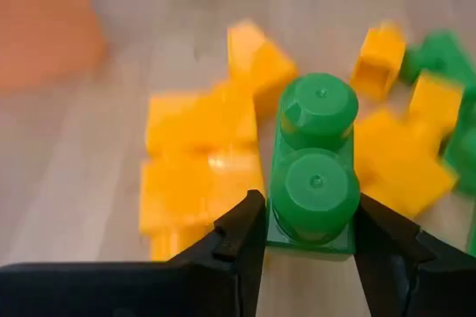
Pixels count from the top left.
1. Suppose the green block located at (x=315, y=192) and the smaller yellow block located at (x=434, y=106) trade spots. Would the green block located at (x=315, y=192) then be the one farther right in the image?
yes
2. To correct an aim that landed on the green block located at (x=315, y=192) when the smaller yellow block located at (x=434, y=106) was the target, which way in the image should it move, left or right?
right
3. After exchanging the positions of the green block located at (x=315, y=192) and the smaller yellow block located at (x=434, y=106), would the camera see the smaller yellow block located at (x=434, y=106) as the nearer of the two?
yes
